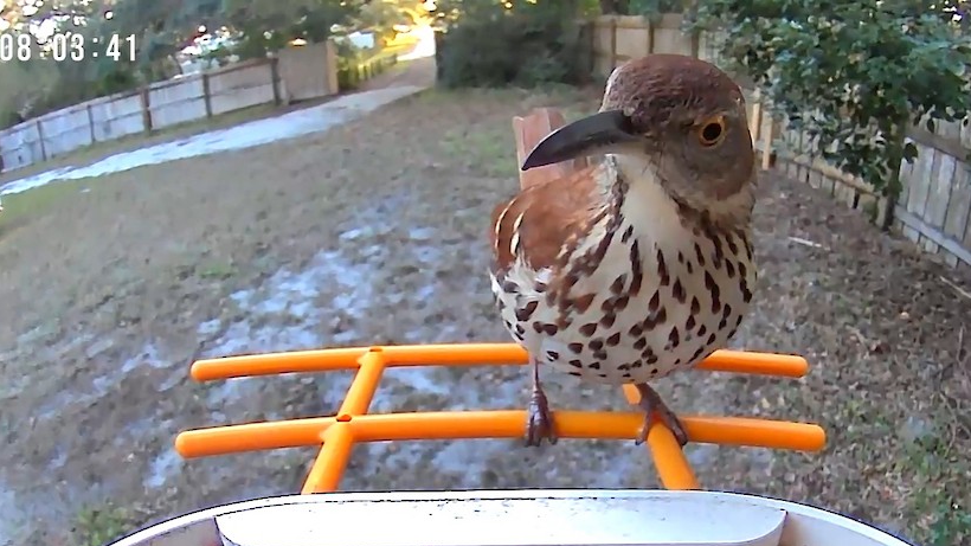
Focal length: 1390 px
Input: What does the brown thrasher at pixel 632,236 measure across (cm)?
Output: 6.9
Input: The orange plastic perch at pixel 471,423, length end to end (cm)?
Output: 20.4
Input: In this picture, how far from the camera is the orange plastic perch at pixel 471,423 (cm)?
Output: 43.4
